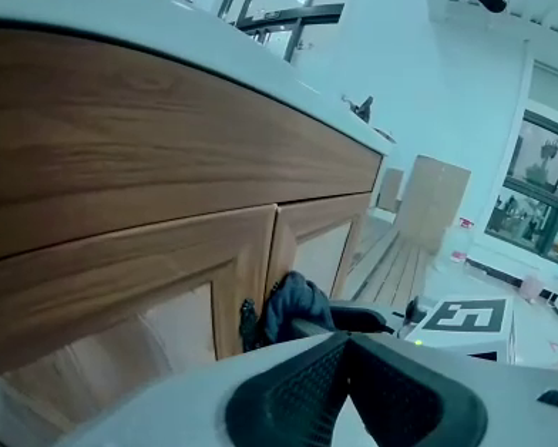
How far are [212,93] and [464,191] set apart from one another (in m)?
2.466

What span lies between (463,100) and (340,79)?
4.841 feet

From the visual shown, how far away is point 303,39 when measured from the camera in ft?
9.635

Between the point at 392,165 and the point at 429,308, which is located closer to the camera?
the point at 429,308

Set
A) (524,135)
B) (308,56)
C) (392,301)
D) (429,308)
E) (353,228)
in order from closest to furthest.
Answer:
(429,308), (353,228), (392,301), (524,135), (308,56)

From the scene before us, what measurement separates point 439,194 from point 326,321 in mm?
2337

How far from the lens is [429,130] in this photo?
70.73 inches

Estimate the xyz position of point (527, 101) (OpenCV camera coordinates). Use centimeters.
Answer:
(257.0, -143.2, 113.3)

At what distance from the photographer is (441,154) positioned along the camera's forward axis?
175.8cm

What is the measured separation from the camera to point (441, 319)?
0.112m

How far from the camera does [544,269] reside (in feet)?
3.916

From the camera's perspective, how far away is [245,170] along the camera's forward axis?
138mm

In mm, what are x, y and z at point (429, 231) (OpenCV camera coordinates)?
(1621, 85, 1955)

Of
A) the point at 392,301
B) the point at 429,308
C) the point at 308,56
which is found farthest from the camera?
the point at 308,56

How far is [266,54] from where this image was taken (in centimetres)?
10.9

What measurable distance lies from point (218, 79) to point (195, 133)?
0.029m

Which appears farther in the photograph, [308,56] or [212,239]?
[308,56]

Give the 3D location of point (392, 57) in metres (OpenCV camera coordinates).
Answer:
(1.163, -1.959, 1.873)

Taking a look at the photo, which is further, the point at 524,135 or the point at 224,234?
the point at 524,135

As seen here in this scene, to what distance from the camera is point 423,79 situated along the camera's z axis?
1.714m

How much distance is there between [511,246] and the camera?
1463 millimetres

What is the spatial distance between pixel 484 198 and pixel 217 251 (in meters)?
2.541

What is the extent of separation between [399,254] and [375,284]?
666mm
